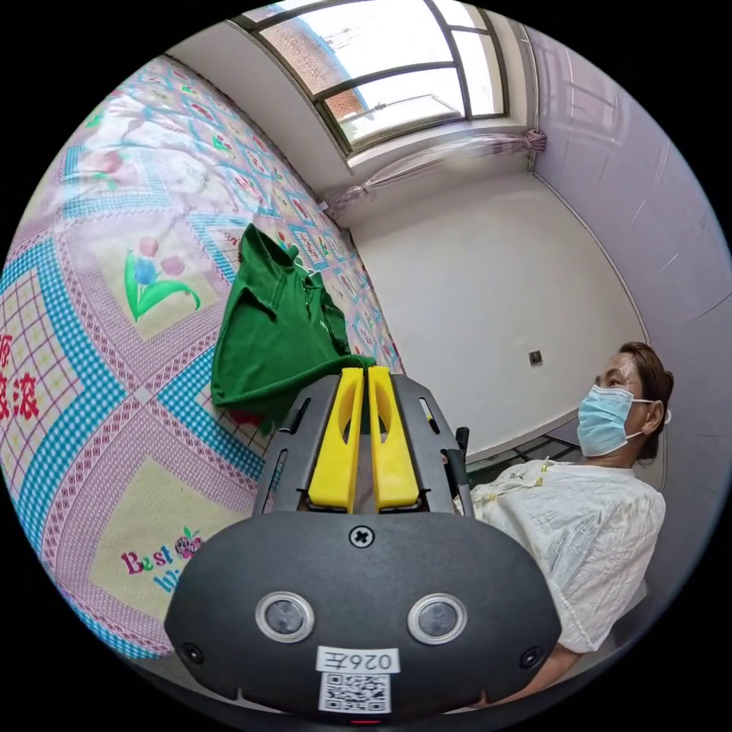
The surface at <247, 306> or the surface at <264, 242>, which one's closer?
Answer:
The surface at <247, 306>.
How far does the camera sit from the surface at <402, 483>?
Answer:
About 67 mm.
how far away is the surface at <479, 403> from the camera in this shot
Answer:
About 1538 mm.
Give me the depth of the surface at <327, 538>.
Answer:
About 46 mm.
